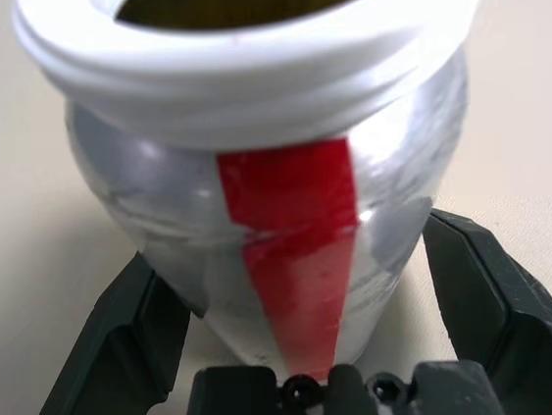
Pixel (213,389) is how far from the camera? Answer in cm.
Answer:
about 6.2 cm
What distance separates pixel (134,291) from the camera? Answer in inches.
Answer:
about 3.3 in
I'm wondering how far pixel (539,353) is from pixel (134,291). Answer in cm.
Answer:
about 8.0 cm
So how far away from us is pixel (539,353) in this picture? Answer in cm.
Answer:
about 6.7 cm
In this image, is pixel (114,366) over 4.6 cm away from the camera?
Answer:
yes
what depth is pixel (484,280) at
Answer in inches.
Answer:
about 3.2 in
